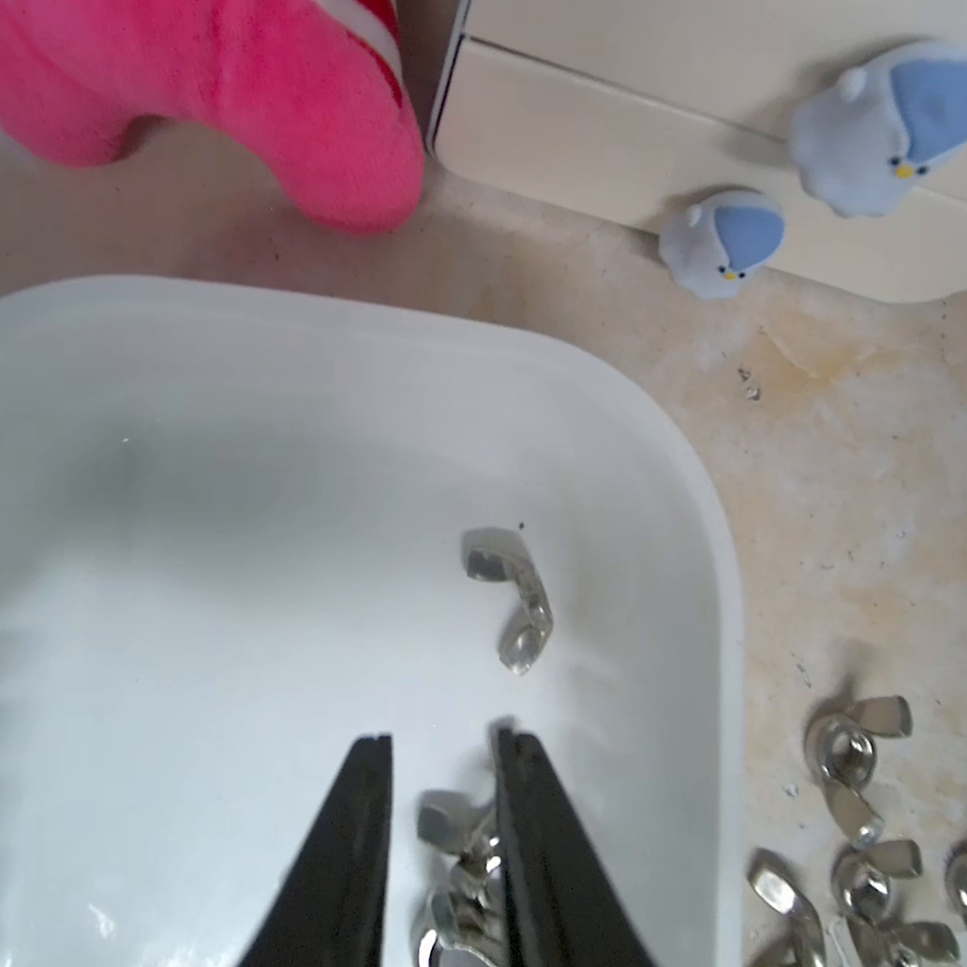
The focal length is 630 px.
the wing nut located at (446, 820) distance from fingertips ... 9 cm
